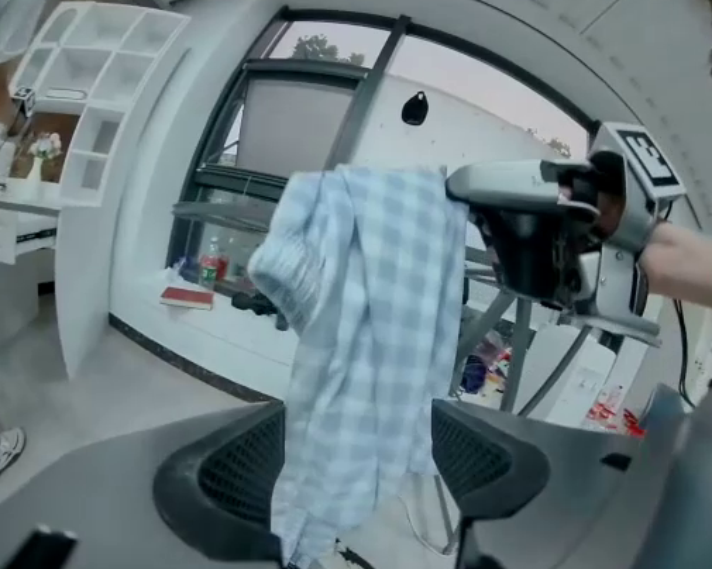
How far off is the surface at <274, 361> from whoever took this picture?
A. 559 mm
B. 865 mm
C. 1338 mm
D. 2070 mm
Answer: B
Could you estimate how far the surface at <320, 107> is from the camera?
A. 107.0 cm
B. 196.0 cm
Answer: A
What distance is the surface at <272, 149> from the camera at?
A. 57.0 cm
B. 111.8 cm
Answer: B
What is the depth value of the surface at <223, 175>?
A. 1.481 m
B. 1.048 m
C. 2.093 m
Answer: B
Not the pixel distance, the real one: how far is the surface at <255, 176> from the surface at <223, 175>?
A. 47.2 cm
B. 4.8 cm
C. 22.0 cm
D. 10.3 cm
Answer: C
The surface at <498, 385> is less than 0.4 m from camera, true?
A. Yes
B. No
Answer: B
